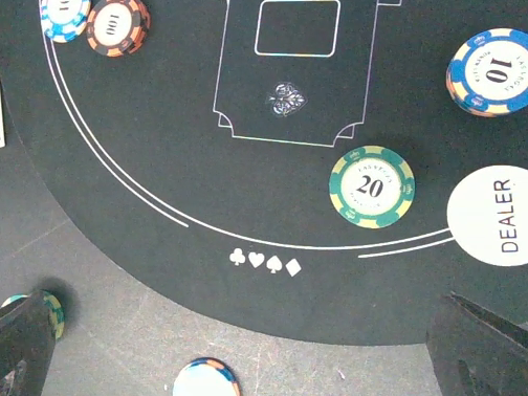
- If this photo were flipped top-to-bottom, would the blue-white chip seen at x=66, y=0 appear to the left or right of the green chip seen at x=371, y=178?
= left
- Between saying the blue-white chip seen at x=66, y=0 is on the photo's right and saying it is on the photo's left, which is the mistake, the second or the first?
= the first
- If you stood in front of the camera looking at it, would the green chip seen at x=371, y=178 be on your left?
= yes
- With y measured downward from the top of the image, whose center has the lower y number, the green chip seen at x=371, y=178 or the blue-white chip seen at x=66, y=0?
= the blue-white chip
